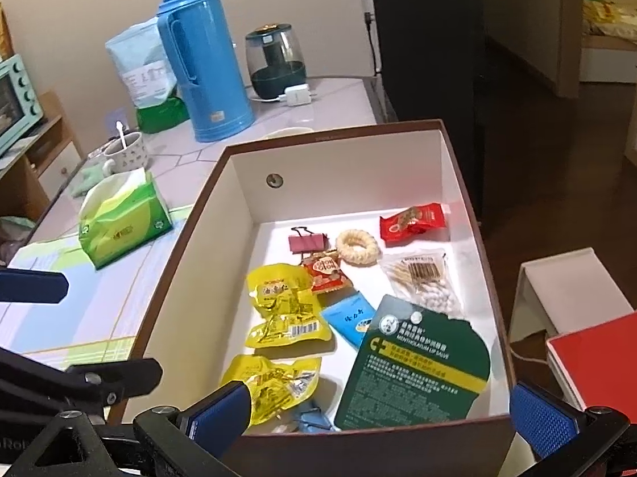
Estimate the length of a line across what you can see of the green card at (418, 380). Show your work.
Real size ≈ 8.8 cm
Edge pixels: (356, 359), (474, 399)
Size in pixels = sqrt((474 - 356)^2 + (399 - 359)^2) = 125 px
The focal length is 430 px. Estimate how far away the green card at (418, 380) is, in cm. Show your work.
Depth = focal length * real size / size in pixels = 430 * 8.8 / 125 = 30.3 cm
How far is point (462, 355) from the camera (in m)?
0.284
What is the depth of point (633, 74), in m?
2.485
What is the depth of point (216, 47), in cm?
65.1
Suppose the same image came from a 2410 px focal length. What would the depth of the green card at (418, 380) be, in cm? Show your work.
Depth = focal length * real size / size in pixels = 2410 * 8.8 / 125 = 169.7 cm
